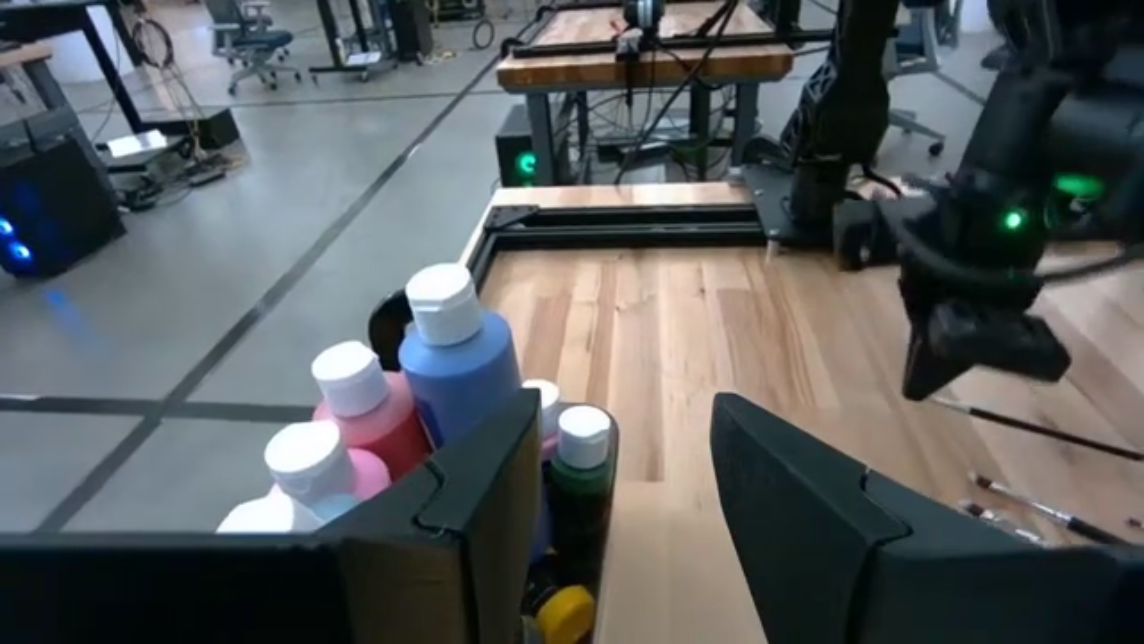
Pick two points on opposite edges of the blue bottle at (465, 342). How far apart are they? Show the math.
Real size ~ 4.8 cm
Opposite edges: (404, 371), (506, 324)
Size in pixels = sqrt((506 - 404)**2 + (371 - 324)**2) = 112 px
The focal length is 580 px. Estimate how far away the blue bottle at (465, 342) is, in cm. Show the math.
Distance from the camera = focal length * real size / size in pixels = 580 * 4.8 / 112 = 24.9 cm
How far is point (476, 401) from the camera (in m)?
0.246
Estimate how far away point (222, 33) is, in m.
5.134
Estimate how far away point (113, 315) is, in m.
2.287
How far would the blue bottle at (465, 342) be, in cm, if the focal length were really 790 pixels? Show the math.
Distance from the camera = focal length * real size / size in pixels = 790 * 4.8 / 112 = 33.9 cm
